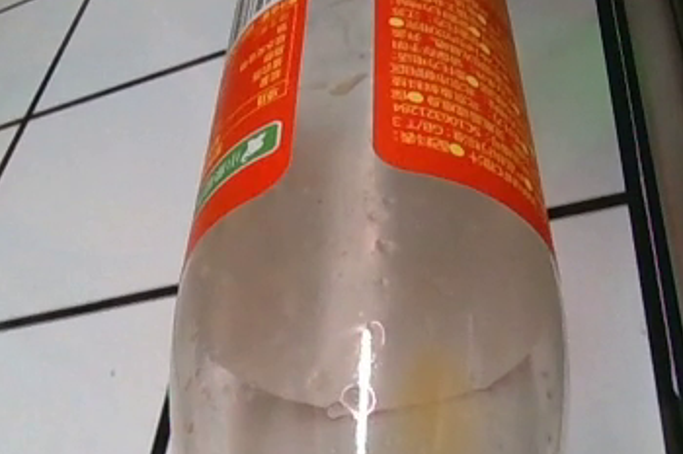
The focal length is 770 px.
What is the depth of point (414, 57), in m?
0.109
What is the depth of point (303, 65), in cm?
11.0
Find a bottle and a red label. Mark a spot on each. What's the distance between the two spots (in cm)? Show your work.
Bottle: at (365, 388), depth ≈ 8.3 cm
Red label: at (449, 94), depth ≈ 10.7 cm
Difference across the image ≈ 4.1 cm
Depth difference = 10.7 − 8.3 = 2.4 cm
Straight-line distance = √(difference across the image² + depth difference²) = √(4.1² + 2.4²) = 4.8 cm
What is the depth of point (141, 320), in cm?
18.8
